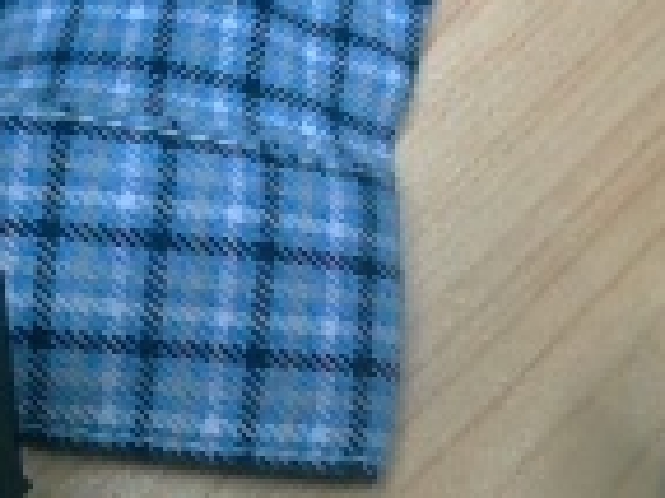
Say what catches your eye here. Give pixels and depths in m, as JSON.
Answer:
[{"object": "sleeve cuff", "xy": [48, 304], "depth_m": 0.102}]

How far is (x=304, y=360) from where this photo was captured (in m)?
0.104

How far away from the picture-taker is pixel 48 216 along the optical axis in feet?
0.341

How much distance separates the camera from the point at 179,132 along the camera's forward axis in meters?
0.107

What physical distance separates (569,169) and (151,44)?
52 millimetres

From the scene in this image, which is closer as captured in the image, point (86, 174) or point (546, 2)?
point (86, 174)

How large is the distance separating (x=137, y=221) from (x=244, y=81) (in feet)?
0.072

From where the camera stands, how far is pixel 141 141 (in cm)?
10.6

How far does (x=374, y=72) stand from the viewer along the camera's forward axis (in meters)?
0.125

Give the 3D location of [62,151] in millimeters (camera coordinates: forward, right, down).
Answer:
(105, -28, -10)

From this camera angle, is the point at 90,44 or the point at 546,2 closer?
the point at 90,44

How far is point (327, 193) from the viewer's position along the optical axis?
4.32 inches

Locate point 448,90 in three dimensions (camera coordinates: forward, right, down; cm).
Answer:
(13.0, 1.4, -2.0)

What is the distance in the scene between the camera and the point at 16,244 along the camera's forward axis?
0.103m

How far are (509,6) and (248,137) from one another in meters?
0.047

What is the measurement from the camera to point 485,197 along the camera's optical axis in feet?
0.401

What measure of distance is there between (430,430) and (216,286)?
2.7 cm
